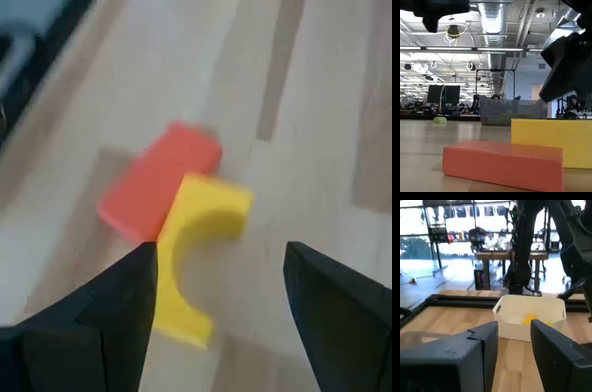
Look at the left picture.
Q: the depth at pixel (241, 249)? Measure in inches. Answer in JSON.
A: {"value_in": 6.4}
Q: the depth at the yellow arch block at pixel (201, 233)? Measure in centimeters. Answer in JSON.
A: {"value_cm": 15.6}
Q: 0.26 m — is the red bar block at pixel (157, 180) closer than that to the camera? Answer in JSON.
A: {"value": true}
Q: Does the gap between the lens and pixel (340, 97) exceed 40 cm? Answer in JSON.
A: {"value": false}
